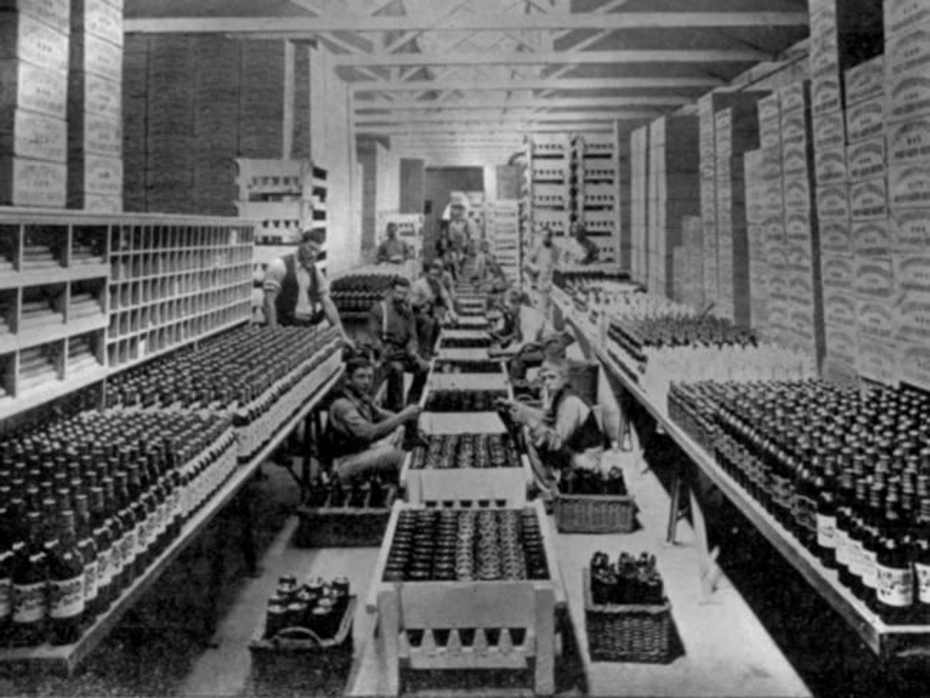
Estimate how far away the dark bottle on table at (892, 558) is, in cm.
278.9
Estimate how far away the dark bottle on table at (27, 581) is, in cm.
275.8
